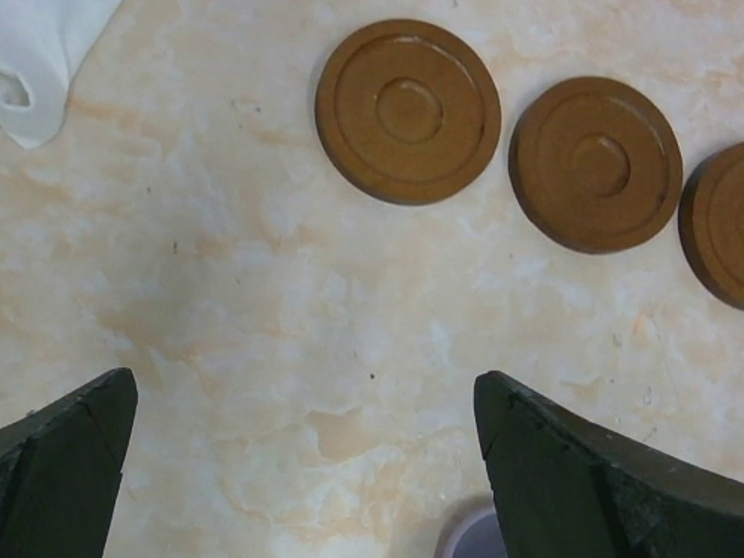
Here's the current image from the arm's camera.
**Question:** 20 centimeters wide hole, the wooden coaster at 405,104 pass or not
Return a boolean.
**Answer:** True

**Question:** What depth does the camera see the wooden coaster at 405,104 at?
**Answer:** 33.9 centimeters

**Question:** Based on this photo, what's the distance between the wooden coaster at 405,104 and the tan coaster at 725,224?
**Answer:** 21.4 centimeters

